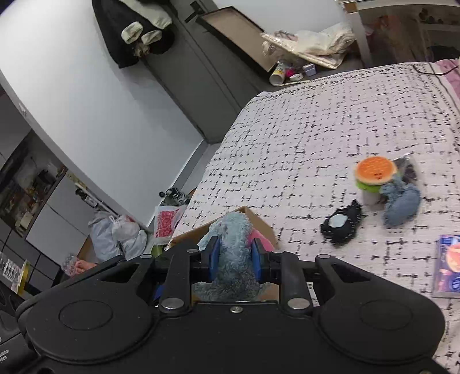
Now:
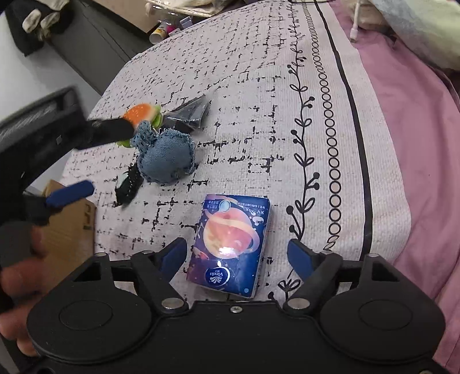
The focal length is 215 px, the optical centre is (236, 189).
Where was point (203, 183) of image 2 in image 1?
[424, 227]
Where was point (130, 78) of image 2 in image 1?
[274, 116]
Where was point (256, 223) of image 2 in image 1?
out of view
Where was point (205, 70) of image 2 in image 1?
[384, 131]
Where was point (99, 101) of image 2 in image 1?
[232, 132]
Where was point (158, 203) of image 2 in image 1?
[387, 243]
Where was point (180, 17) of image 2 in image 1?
[301, 63]
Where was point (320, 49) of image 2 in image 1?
out of view
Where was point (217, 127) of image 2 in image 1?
[425, 186]
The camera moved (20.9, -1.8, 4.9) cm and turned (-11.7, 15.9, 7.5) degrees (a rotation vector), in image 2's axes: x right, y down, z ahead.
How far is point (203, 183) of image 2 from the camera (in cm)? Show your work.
Match in image 1: (424, 227)
Lens distortion: too large to triangulate
Estimated depth ≈ 20.1 cm
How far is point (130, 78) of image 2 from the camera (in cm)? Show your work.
Match in image 1: (274, 116)
Lens distortion: too large to triangulate
Estimated depth ≈ 48.9 cm
